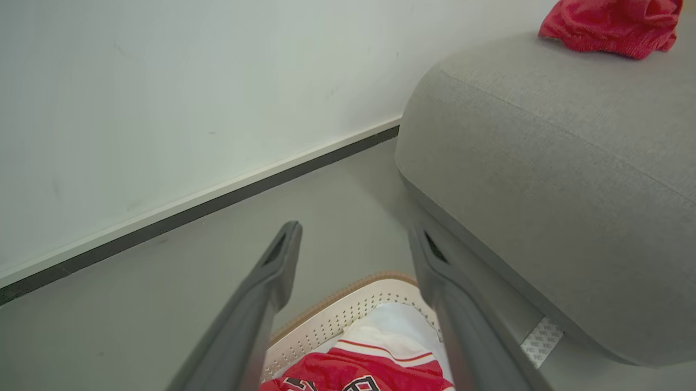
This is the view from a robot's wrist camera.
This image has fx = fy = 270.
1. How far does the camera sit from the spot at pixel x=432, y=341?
Estimated at 0.402 m.
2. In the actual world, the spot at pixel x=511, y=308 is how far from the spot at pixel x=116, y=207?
They're about 0.806 m apart.
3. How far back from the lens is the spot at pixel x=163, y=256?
0.580 m, roughly.
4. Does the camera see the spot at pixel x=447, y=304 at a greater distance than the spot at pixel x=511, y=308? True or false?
false
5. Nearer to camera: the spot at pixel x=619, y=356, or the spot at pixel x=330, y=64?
Closer: the spot at pixel x=619, y=356
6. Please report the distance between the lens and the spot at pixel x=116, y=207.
Depth: 0.525 m.
